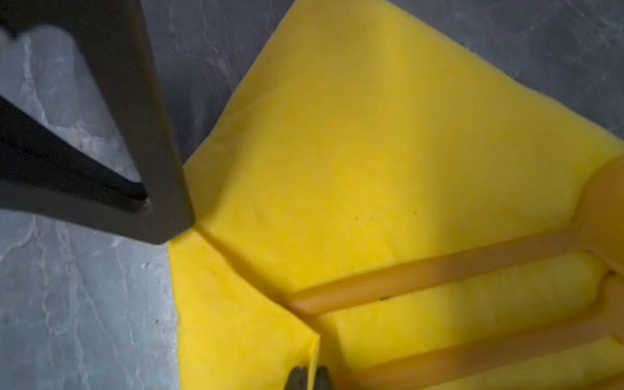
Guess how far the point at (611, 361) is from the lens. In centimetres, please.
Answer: 10
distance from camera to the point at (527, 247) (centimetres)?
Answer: 10
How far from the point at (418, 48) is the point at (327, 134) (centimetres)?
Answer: 5
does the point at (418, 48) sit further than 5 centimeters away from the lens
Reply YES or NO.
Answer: YES
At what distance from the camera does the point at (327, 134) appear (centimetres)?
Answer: 12
